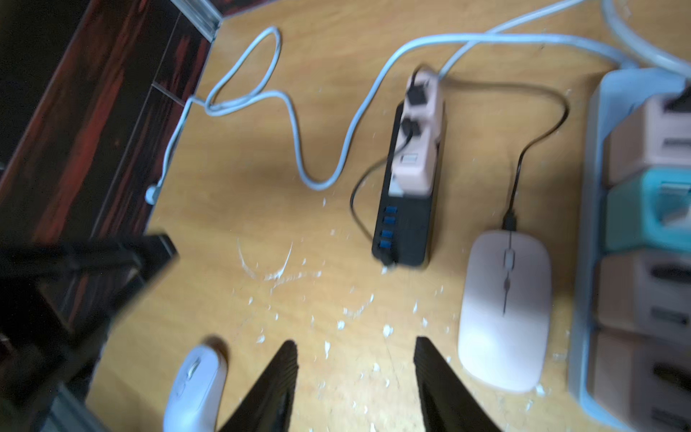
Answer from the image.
1. am I lined up on the black power strip to within 4 centimeters
Answer yes or no.
No.
2. how far ahead of the gripper tips is the black power strip along its axis
Roughly is fine.
Roughly 12 centimeters.
3. How far in front of the tool tip does the wireless mouse near (507, 294) sit along the tool axis, ignoring sideways offset? Roughly is fine.
Roughly 8 centimeters.
4. Where's the wireless mouse near (507, 294) relative to the claw, left or right?
Right.
